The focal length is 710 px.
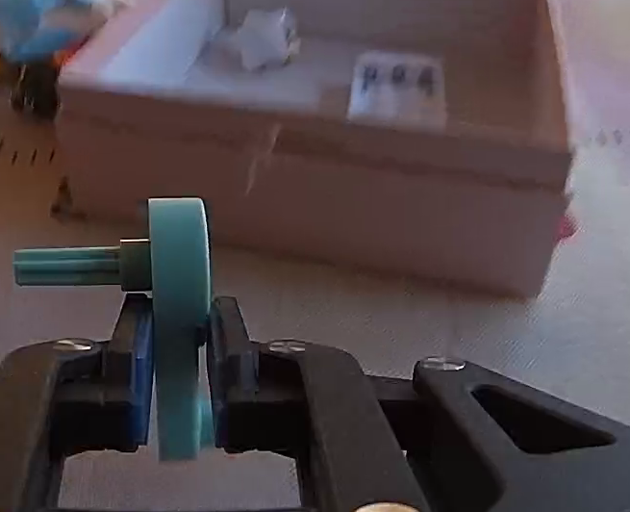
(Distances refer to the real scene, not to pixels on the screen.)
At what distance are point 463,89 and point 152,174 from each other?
18.6 cm

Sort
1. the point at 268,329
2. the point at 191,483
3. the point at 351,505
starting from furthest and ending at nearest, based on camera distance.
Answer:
the point at 268,329
the point at 191,483
the point at 351,505

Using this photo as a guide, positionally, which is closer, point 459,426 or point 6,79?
point 459,426

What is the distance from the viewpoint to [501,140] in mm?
232

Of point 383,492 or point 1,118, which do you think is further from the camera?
point 1,118

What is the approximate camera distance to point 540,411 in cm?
8.5

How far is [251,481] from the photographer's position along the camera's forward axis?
218 mm

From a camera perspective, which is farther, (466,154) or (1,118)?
(1,118)

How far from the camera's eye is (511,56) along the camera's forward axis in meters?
0.398

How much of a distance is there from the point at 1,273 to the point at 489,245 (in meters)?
0.194

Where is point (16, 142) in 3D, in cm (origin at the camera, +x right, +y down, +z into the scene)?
(-15.3, -5.6, 34.4)

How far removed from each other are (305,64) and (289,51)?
0.49 inches

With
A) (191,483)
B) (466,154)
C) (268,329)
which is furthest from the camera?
(268,329)

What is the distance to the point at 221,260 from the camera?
288 mm

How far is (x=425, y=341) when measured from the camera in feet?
0.855

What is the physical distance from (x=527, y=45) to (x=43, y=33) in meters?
0.274

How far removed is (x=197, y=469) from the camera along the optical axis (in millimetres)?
220

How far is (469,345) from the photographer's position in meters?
0.259

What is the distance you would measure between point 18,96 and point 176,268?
29.5 centimetres

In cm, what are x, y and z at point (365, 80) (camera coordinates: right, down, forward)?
(2.8, -9.1, 37.0)

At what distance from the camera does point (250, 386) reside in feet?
0.298

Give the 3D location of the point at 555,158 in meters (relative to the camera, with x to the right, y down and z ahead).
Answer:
(0.082, -0.030, 0.232)

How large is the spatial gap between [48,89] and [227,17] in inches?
5.25
